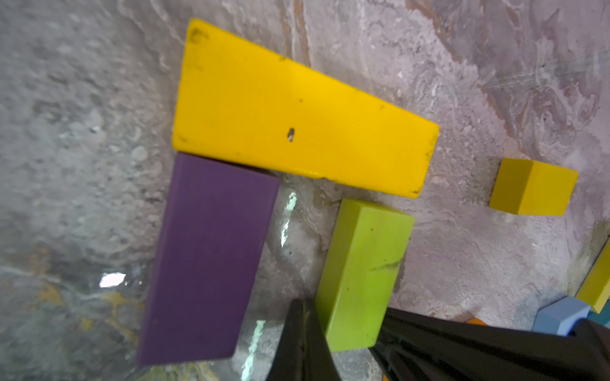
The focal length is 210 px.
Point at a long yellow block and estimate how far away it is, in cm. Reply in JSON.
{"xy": [297, 112], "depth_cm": 6.3}
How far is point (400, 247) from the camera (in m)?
0.092
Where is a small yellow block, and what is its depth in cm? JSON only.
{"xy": [532, 188], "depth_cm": 12.2}
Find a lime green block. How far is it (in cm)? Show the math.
Location: (360, 274)
Edge pixels: (334, 351), (379, 206)
Span in pixels = √((379 − 334)² + (351 − 206)²) = 152 px
Actual span ≈ 6.1 cm
Depth = focal length × actual span / span in pixels = 210 × 6.1 / 152 = 8.4 cm
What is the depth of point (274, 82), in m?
0.059
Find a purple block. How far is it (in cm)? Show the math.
Location: (211, 260)
Edge pixels: (189, 361), (229, 163)
Span in pixels = √((229 − 189)² + (361 − 163)²) = 202 px
Actual span ≈ 5.9 cm
Depth = focal length × actual span / span in pixels = 210 × 5.9 / 202 = 6.1 cm
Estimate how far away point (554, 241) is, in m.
0.184
